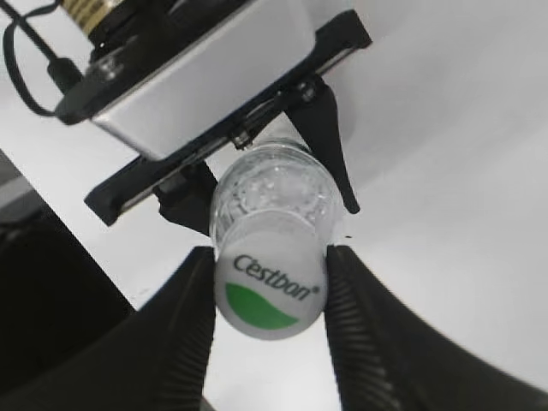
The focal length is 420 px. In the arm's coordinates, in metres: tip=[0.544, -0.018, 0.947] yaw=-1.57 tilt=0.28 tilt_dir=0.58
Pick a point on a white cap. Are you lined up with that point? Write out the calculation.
White cap: pixel (271, 287)
Spot straight below the gripper: (272, 277)
Offset right in the image ≈ 0.002 m
Offset up in the image ≈ 0.002 m
Image right, in the arm's axes = (cos(yaw), sin(yaw)) = (cos(-1.57), sin(-1.57)) = (0.001, -1.000)
Image up, in the arm's axes = (-sin(yaw), cos(yaw)) = (1.000, 0.001)
Move = offset right × image right + offset up × image up = 0.002 × (0.001, -1.000) + 0.002 × (1.000, 0.001) = (0.002, -0.002) m
New position = tip + move = (0.544, -0.018) + (0.002, -0.002) = (0.546, -0.020) m
Length of the move = √(0.002² + (-0.002)²) = 0.003 m
Lined up (within 0.02 m)? 0.003 < 0.02, so yes
